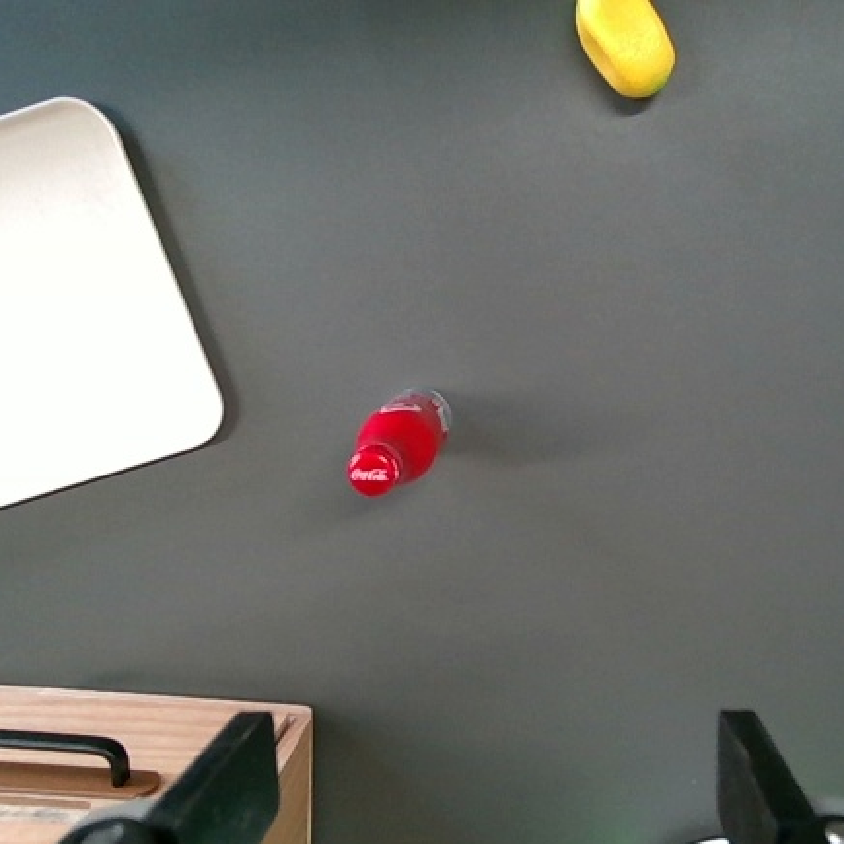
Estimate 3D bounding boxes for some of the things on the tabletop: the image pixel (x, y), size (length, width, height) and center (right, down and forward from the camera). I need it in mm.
red Coca-Cola bottle: [395, 446], [46, 43, 172], [-7, 6, 514] mm

